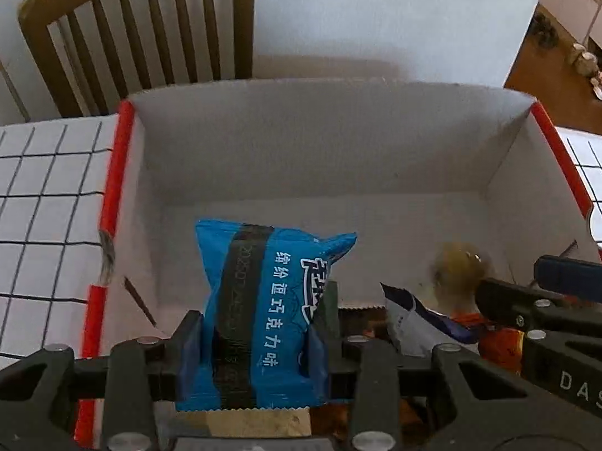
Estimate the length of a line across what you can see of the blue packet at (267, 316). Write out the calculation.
True size ≈ 6.4 cm
Edge pixels: (258, 407), (276, 228)
Apparent size = √((276 - 258)² + (407 - 228)²) = 180 px
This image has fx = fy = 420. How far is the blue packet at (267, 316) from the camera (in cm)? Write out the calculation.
Distance = focal length · true size / apparent size = 420 · 6.4 / 180 = 14.9 cm
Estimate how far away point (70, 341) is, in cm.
26.0
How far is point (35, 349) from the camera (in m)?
0.256
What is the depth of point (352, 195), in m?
0.320
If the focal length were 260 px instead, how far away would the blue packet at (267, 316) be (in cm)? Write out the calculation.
Distance = focal length · true size / apparent size = 260 · 6.4 / 180 = 9.2 cm
